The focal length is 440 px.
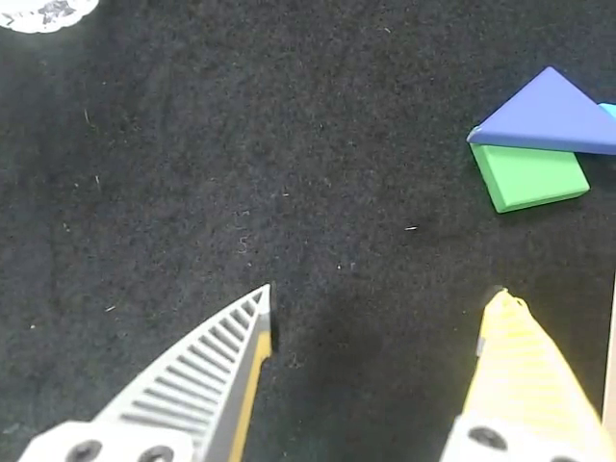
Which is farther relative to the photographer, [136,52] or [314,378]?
[136,52]

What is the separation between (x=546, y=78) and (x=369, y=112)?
68mm

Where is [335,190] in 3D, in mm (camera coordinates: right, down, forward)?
(15, -14, 172)

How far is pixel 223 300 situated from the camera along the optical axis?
0.520 ft

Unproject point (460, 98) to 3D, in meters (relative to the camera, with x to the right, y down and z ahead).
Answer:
(0.069, -0.054, 0.186)

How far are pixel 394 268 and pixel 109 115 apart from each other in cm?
12.9

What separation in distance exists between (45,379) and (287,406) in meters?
0.083

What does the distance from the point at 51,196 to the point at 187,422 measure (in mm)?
124

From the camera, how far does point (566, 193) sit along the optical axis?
165 millimetres

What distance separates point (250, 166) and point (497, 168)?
0.095m

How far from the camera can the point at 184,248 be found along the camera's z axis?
164 mm

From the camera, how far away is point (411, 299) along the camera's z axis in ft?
0.526

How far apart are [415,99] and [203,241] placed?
4.16 inches

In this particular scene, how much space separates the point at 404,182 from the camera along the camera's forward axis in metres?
0.174

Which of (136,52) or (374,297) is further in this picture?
(136,52)

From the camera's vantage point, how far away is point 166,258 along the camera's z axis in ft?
0.535

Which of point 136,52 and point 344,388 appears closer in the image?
point 344,388

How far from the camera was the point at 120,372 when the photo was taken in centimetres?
15.1

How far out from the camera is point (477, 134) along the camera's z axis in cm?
16.3

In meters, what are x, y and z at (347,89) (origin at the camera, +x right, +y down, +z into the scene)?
(0.021, -0.058, 0.187)

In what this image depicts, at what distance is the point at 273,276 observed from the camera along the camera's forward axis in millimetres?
161
